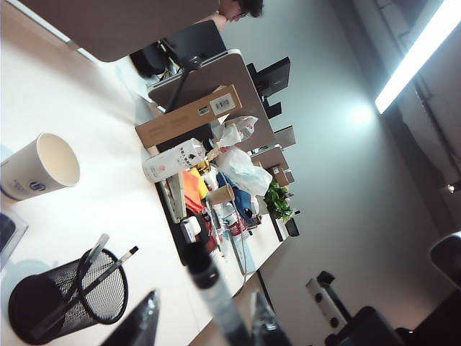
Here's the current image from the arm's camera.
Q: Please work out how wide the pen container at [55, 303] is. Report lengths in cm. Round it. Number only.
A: 8
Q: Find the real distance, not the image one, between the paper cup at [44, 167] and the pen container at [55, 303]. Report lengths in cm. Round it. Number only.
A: 15
